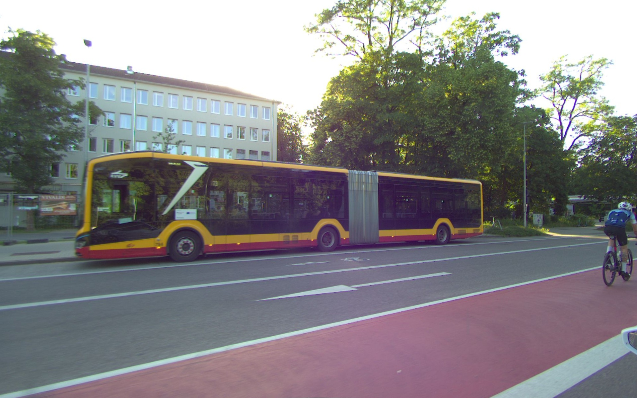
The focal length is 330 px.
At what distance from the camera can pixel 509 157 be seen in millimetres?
32547

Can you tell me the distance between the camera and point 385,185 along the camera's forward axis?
47.7 feet

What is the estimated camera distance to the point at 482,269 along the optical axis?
789 cm

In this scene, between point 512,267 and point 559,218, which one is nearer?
point 512,267

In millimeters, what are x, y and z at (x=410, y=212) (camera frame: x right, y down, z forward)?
(4241, 487, 15375)

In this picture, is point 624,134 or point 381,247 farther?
point 624,134

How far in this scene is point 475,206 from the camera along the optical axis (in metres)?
18.0

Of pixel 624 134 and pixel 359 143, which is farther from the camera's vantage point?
pixel 624 134

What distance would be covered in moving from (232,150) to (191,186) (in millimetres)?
35608

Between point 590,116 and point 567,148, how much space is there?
6.93 m

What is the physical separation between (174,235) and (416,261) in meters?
7.14

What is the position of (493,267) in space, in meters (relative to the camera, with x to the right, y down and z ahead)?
(4.30, 1.59, 8.13)

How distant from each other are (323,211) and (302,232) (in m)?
1.26

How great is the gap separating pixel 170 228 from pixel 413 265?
7070 millimetres

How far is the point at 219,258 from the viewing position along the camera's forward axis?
1008cm

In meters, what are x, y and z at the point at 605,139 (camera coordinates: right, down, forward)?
(30.96, -6.52, 35.55)

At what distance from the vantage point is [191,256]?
1010 centimetres

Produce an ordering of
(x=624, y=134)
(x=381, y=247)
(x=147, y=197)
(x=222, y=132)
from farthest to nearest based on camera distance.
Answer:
(x=222, y=132)
(x=624, y=134)
(x=381, y=247)
(x=147, y=197)

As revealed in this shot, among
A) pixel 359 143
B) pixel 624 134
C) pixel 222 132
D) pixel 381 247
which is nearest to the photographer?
pixel 381 247

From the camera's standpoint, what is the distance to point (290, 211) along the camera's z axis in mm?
11971

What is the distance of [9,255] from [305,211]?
370 inches

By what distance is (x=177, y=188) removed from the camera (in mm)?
12119

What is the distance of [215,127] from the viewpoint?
152 feet
